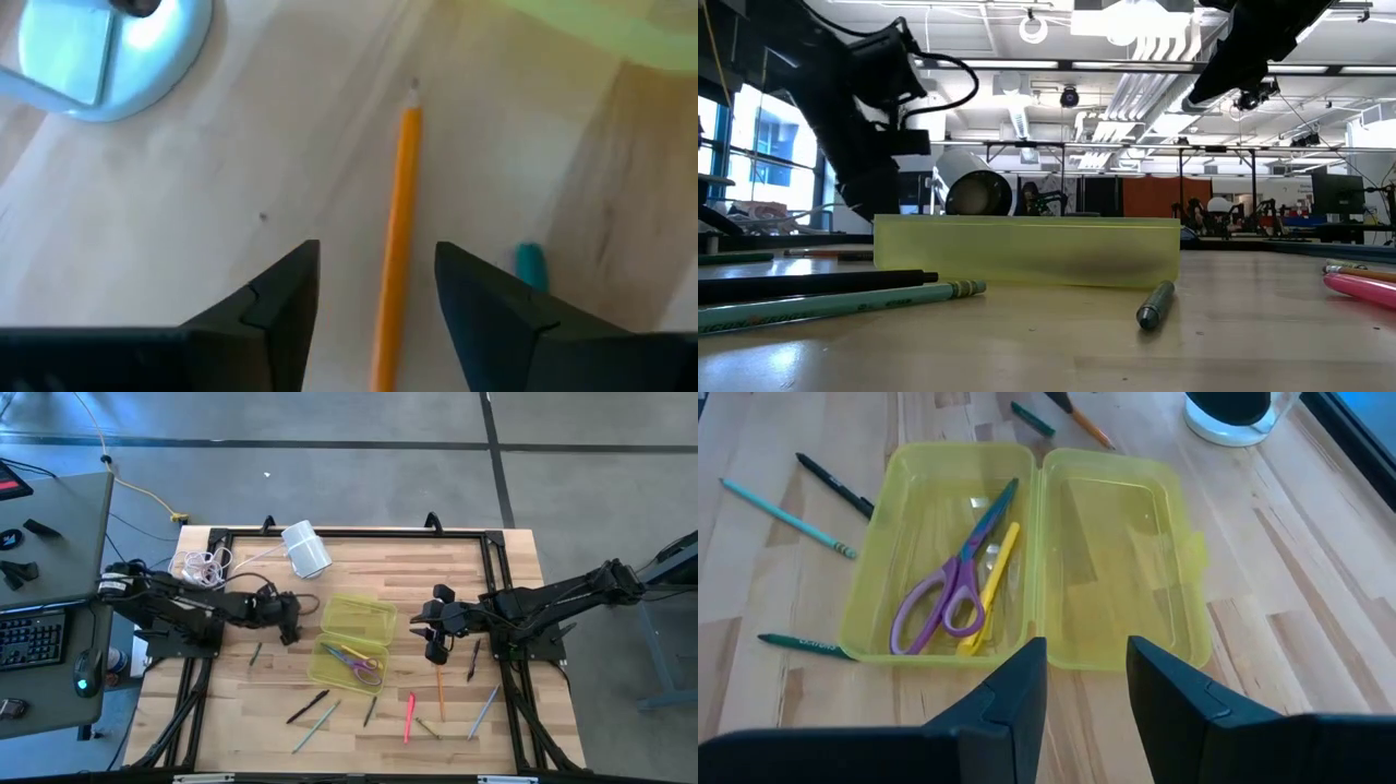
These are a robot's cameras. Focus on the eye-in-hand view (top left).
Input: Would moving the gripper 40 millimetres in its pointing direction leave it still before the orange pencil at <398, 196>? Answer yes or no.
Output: no
